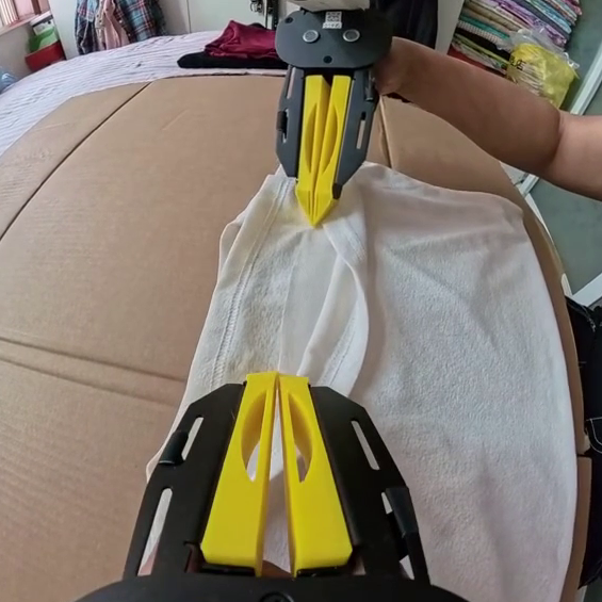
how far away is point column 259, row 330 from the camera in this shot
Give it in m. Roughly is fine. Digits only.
0.29

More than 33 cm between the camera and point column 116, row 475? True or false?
false

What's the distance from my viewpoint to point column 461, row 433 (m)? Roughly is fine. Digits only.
0.26

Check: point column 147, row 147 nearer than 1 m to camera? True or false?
true

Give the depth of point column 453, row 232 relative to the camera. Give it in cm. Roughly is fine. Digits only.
42

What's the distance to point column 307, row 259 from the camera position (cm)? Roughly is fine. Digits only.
35

